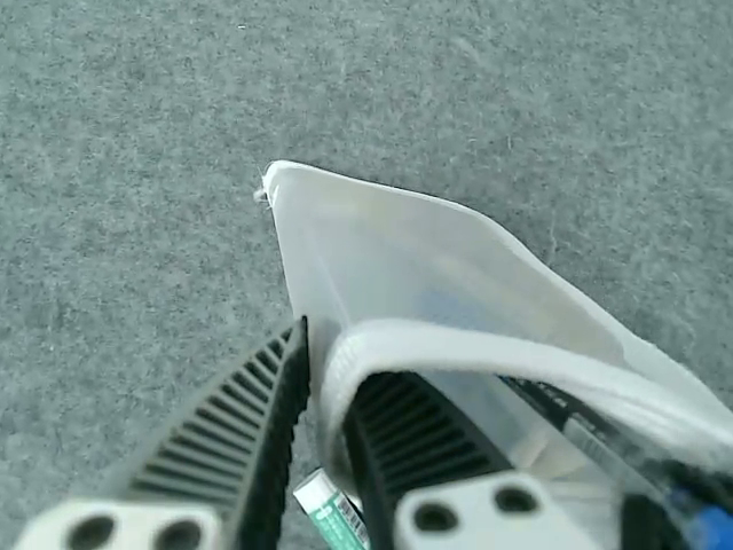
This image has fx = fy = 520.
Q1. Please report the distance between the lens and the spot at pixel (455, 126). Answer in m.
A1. 0.297

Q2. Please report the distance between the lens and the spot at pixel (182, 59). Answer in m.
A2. 0.290

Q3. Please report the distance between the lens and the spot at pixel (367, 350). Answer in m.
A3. 0.111

